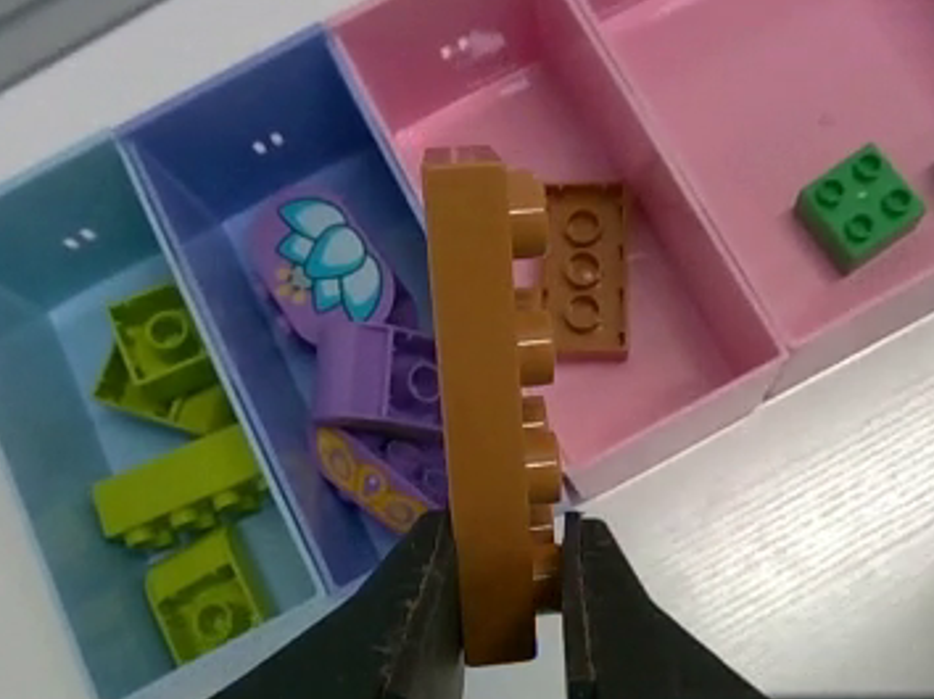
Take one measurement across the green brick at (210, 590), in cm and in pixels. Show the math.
Physical size ≈ 3.5 cm
Opposite edges: (156, 620), (254, 567)
Size in the image = √((254 − 156)² + (620 − 567)²) = 111 px
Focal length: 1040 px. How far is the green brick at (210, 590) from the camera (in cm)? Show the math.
Depth = focal length × physical size ÷ size in the image = 1040 × 3.5 ÷ 111 = 32.8 cm
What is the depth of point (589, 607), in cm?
10.4
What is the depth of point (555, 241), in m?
0.372
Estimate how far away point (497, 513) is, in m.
0.126
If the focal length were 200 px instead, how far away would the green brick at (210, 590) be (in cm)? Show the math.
Depth = focal length × physical size ÷ size in the image = 200 × 3.5 ÷ 111 = 6.3 cm
